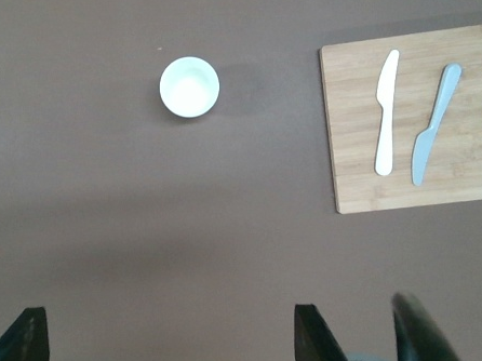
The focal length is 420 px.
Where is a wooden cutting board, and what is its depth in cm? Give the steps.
Position in the image: (474, 163)
Edge pixels: (430, 32), (448, 201)
Size in the image = sqrt((448 - 430)^2 + (201 - 32)^2) = 170 px
Physical size ≈ 23.6 cm
Distance from the camera = focal length * physical size / size in the image = 420 * 23.6 / 170 = 58.3 cm
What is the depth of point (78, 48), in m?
0.628
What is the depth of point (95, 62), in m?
0.627
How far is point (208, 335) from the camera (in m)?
0.631
